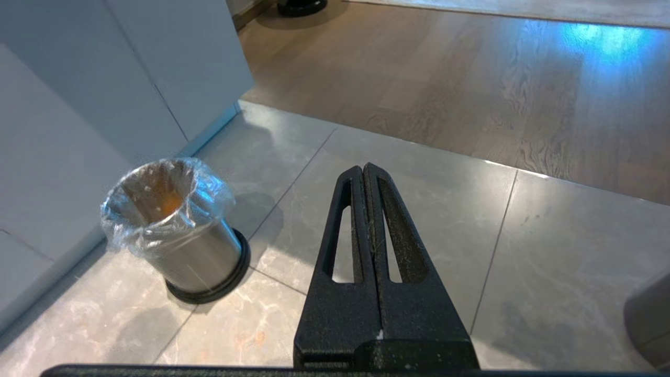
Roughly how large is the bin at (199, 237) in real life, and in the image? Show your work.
Actual size ≈ 35.2 cm
Endpoints: (124, 176), (244, 274)
Apparent size = sqrt((244 - 124)^2 + (274 - 176)^2) = 155 px
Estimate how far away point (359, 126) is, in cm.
115.9
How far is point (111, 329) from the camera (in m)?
0.805
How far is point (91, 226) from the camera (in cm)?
88.0
